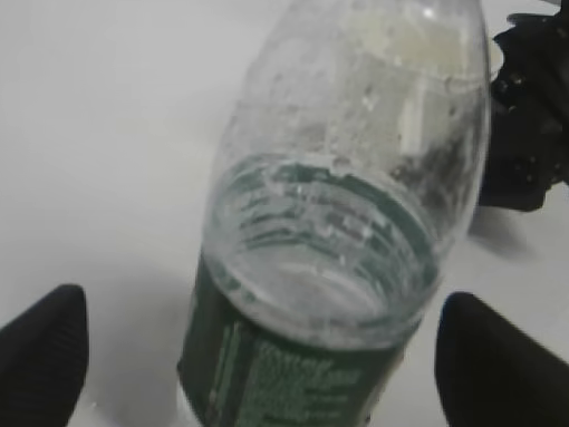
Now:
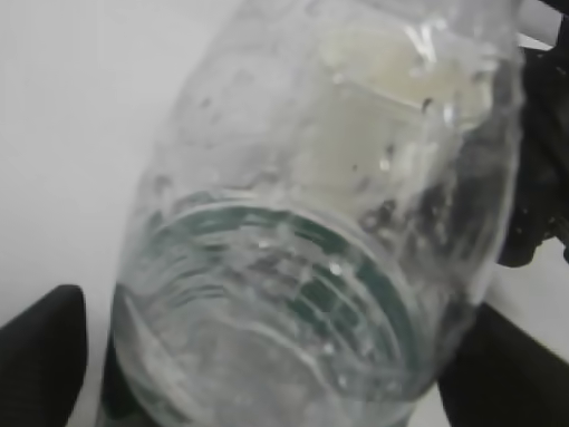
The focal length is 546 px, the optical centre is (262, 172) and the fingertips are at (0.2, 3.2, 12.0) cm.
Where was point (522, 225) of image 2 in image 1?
[531, 173]
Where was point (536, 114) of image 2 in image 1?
[539, 72]
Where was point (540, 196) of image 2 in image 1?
[546, 145]
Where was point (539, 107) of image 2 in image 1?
[542, 66]
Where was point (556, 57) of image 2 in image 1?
[558, 20]
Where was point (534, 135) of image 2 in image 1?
[538, 91]
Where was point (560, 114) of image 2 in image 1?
[562, 71]
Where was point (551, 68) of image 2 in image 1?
[553, 31]
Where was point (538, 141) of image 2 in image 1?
[541, 95]
